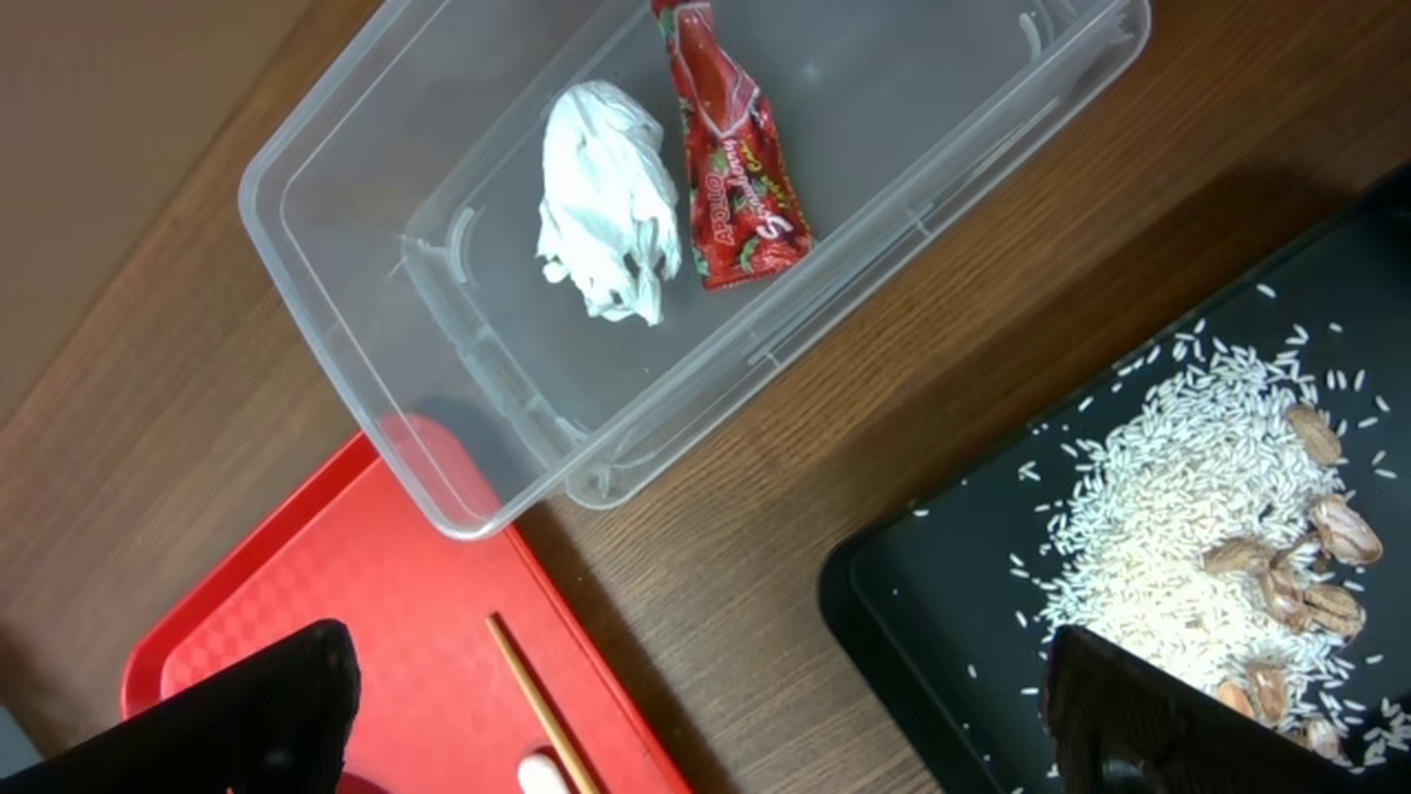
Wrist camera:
Input: Ignoring the half of the frame that the part of the black tray at x=922, y=596 is missing from, which half remains to look at, left or right?
Options: right | left
Output: right
Input: If this image were projected onto a see-through screen, is the black tray at x=922, y=596 on the left or right for viewers behind the screen?
Options: right | left
Output: left
